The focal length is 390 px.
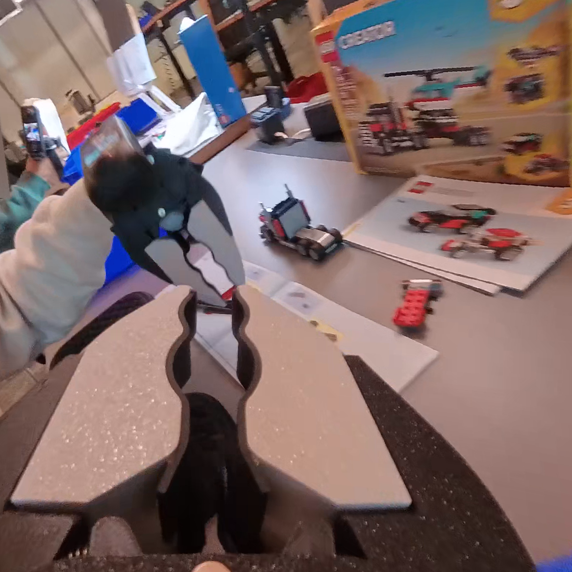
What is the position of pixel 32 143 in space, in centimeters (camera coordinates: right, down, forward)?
(-31.8, -17.7, 45.9)

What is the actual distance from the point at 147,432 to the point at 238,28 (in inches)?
167.77

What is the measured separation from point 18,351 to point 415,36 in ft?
1.674

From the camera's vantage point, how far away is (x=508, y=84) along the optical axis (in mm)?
381

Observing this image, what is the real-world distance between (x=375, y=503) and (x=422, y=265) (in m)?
0.361

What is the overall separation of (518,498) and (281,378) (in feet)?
0.704

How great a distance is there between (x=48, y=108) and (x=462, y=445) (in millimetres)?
596

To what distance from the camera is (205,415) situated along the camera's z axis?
13.29 inches

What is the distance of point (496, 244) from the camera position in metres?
0.386

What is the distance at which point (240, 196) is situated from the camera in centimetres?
73.5

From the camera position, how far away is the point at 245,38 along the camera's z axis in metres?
4.023

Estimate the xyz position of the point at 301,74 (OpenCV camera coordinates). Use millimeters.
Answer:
(95, -2156, 4325)

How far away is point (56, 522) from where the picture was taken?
53 mm

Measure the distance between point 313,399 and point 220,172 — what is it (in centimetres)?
86.7

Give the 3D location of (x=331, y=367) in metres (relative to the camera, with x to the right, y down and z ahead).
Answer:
(0.009, 0.019, 0.094)

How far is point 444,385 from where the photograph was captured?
301mm

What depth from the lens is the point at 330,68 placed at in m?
0.509

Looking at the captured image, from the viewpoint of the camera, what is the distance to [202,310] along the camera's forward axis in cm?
49.7
